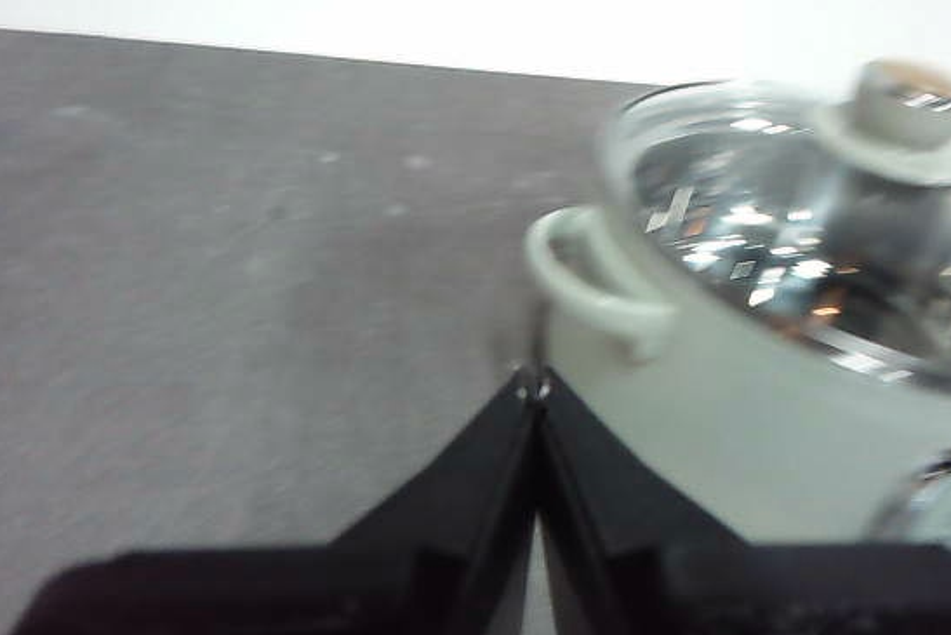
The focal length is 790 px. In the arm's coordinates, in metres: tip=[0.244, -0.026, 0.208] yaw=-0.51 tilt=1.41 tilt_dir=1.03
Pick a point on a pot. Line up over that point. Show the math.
Pot: at (711, 407)
Going straight down, the gripper lands: below the picture
Gap right in the picture ≈ 0.080 m
Gap up in the picture ≈ 0.111 m
Picture right, in the arm's axes = (cos(yaw), sin(yaw)) = (cos(-0.51), sin(-0.51)) = (0.873, -0.488)
Picture up, in the arm's axes = (-sin(yaw), cos(yaw)) = (0.488, 0.873)
Move = gap right · picture right + gap up · picture up = 0.080 · (0.873, -0.488) + 0.111 · (0.488, 0.873) = (0.124, 0.058) m
Goal = tip + move = (0.244, -0.026) + (0.124, 0.058) = (0.368, 0.032) m
Length of the move = √(0.124² + 0.058²) = 0.137 m
Lined up to begin with (within 0.02 m)? 0.137 ≥ 0.02, so no
